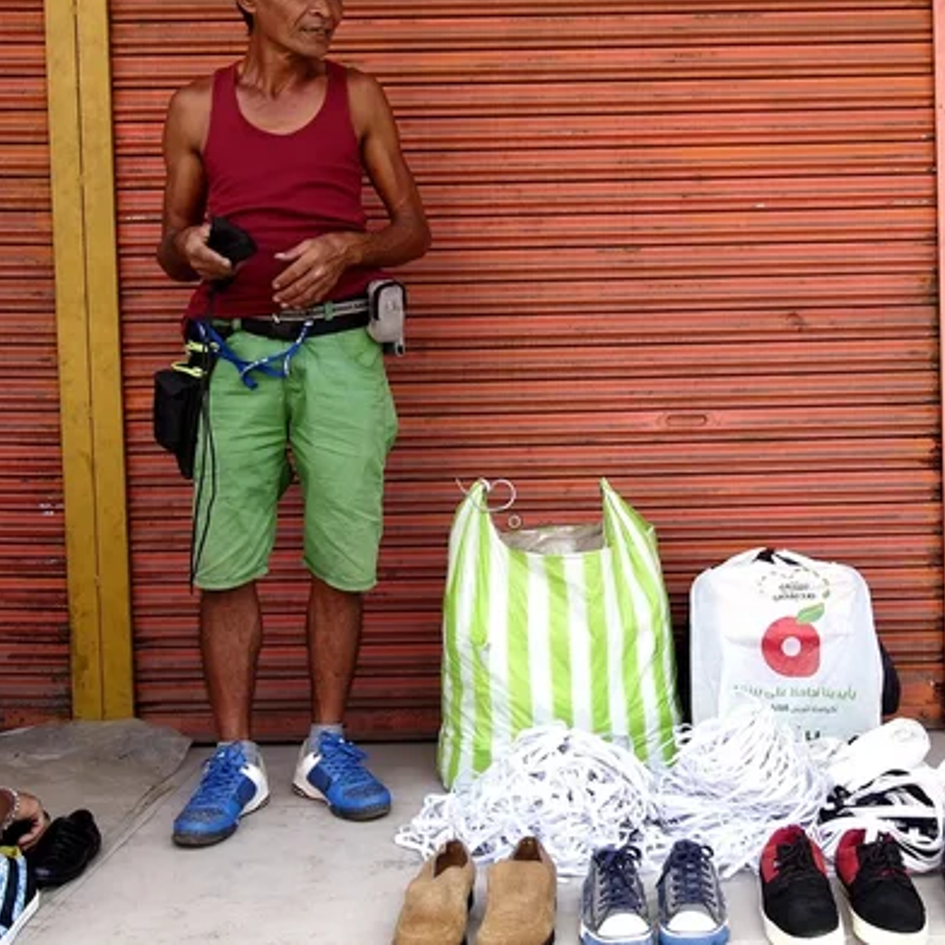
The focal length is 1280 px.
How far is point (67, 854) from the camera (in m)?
2.72
